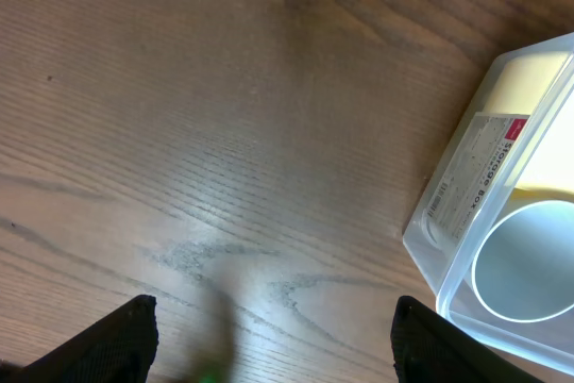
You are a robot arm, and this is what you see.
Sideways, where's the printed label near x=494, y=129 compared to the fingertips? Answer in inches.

Just about 5.4 in right.

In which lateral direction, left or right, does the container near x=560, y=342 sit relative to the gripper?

Right, I think.

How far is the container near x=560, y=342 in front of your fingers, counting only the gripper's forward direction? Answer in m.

0.093 m.

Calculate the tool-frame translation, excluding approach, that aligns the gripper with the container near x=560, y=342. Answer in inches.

It's 7.8 in right and 4.7 in down.

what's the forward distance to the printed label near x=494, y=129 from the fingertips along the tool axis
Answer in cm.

Approx. 13.4 cm.

